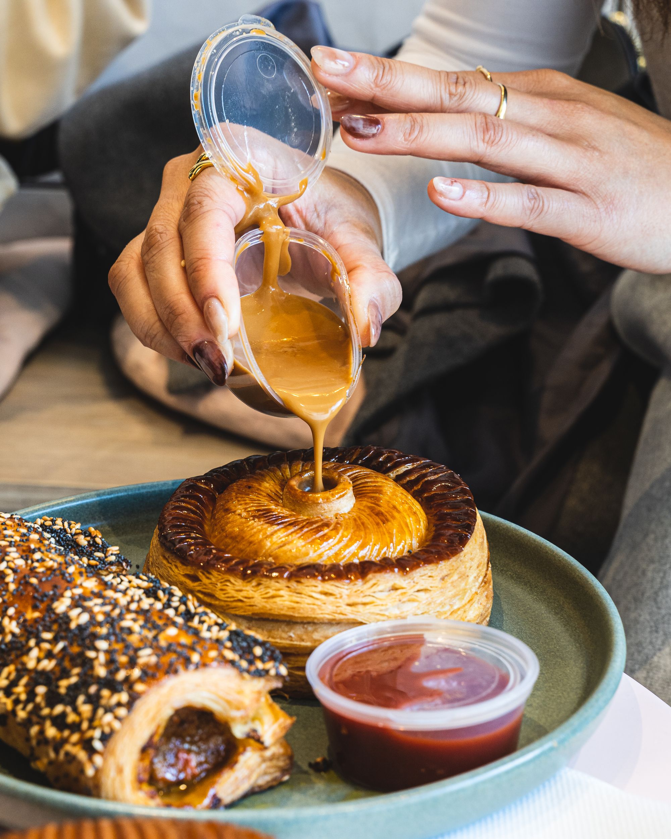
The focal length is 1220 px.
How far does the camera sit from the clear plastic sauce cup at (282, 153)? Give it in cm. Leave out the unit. 41
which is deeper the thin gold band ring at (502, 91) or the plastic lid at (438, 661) thin gold band ring
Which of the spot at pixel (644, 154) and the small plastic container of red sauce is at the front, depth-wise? small plastic container of red sauce
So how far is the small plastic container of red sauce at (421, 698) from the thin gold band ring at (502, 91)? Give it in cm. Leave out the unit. 22
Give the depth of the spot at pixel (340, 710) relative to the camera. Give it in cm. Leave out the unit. 31
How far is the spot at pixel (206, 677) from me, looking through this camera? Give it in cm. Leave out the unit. 30
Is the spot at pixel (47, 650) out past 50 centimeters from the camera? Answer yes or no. No
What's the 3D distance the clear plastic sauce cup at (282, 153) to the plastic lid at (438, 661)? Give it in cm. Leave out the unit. 19
